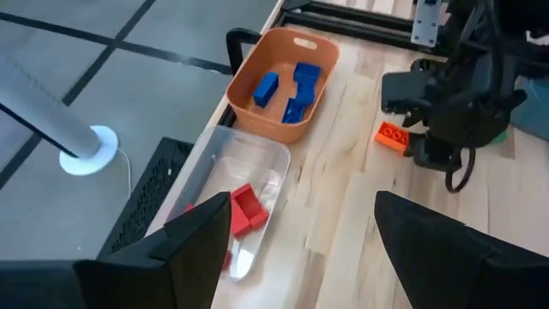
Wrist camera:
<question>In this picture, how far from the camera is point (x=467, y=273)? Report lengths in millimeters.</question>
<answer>About 62 millimeters.</answer>
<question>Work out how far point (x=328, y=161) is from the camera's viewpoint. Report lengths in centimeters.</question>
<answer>47.8 centimeters or so.</answer>
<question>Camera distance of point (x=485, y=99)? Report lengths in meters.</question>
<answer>I'd say 0.245 meters.</answer>
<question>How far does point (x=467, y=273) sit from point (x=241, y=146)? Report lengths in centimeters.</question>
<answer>Approximately 44.6 centimeters.</answer>
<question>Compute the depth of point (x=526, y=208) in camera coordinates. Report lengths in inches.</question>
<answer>Point (x=526, y=208) sits about 17.0 inches away.</answer>
